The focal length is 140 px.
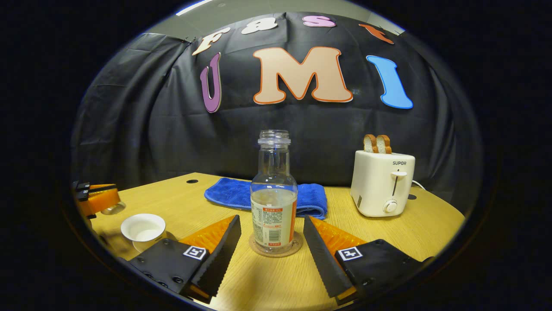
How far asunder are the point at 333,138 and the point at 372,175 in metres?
0.237

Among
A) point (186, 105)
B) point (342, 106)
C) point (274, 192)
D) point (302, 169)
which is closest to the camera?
point (274, 192)

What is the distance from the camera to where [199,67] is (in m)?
0.564

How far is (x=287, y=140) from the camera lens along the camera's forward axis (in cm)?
16.2

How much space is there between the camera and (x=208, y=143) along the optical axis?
61.3cm

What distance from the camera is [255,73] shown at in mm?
467

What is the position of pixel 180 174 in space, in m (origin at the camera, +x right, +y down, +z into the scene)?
(-0.642, 0.112, 0.737)

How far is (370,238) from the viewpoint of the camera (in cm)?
16.9

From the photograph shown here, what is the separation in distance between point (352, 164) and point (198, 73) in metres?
0.975

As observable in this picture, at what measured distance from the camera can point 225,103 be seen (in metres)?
0.533

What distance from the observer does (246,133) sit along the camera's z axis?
1.765ft

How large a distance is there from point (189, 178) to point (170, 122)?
48.0cm

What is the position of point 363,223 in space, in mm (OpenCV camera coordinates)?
(187, 158, 222)

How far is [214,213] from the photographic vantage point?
289mm

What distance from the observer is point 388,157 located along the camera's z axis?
205 mm

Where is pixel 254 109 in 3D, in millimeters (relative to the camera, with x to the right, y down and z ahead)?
(-90, -225, 503)

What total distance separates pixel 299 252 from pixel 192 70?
1.108 metres

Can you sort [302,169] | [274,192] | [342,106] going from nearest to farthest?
[274,192] < [342,106] < [302,169]

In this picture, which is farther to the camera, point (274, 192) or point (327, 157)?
point (327, 157)

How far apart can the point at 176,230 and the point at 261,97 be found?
54.6 cm

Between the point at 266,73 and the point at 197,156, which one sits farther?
the point at 197,156

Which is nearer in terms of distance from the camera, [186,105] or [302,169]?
[302,169]

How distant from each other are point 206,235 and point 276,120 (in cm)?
46.7
